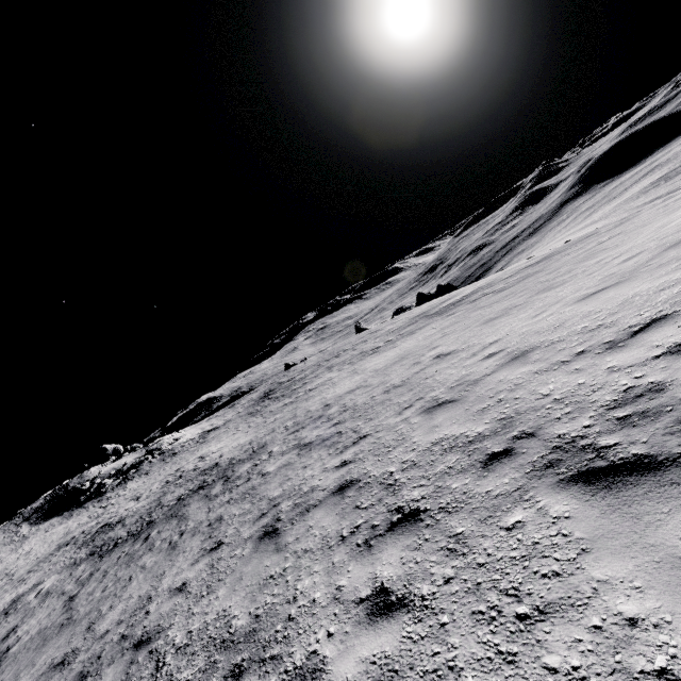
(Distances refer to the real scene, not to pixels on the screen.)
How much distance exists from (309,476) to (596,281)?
8266mm

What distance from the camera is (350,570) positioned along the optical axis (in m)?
3.94

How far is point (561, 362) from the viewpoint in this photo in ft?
16.9

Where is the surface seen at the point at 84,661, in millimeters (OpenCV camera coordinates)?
(-5064, 6349, 6738)

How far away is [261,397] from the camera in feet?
145

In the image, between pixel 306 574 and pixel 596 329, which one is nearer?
pixel 306 574

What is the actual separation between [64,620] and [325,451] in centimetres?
970

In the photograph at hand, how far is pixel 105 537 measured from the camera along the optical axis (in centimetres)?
1950

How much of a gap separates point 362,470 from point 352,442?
2158 millimetres

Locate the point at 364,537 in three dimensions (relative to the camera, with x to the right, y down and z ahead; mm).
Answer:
(305, 2516, 4340)

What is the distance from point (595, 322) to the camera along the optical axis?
5695 millimetres

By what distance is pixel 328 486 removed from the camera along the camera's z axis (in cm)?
670

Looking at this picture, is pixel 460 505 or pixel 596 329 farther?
pixel 596 329

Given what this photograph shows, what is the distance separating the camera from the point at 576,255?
44.3 ft

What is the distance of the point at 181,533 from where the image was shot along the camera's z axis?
1107 cm

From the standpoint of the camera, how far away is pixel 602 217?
64.0 metres

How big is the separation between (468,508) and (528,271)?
53.8 ft

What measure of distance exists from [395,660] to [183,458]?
36.4 metres

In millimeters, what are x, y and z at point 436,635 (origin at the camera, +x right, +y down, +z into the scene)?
(716, 2197, 2533)

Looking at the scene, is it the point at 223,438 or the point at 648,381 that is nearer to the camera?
the point at 648,381

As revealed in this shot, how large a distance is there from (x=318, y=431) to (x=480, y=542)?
9199 mm

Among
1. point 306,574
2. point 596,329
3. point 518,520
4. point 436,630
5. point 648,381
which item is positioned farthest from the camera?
point 596,329

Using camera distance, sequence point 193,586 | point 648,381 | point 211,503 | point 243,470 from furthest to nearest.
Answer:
point 243,470, point 211,503, point 193,586, point 648,381
